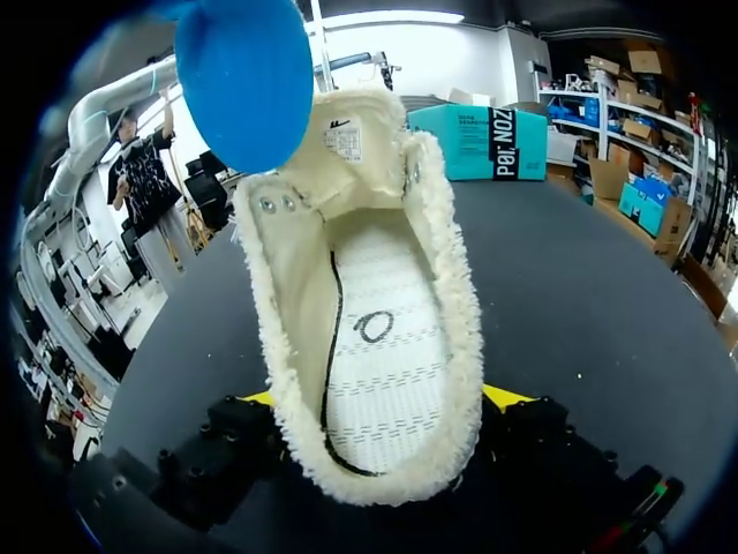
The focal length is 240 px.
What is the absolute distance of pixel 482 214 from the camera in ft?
0.905

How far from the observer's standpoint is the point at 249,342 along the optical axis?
0.526ft

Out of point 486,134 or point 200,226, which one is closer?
point 486,134

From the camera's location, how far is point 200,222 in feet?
6.511

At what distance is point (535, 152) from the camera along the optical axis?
352 millimetres

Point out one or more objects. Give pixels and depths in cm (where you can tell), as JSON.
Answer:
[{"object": "shoebox", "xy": [490, 139], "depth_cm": 33.8}, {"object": "shoe", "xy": [369, 335]}]

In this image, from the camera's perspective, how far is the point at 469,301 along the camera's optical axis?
0.077 meters

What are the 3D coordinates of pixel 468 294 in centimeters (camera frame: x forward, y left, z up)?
(7.8, -2.8, 0.0)

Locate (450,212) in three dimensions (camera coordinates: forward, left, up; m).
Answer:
(0.087, -0.025, 0.031)

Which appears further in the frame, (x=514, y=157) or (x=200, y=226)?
(x=200, y=226)

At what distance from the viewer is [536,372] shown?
0.112 metres

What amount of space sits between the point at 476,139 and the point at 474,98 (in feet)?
10.859

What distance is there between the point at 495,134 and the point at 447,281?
0.415 metres

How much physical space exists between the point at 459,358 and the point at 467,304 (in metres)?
0.019

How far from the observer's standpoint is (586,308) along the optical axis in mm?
138

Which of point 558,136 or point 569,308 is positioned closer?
point 569,308

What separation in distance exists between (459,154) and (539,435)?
430 mm

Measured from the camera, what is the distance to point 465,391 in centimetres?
6.2
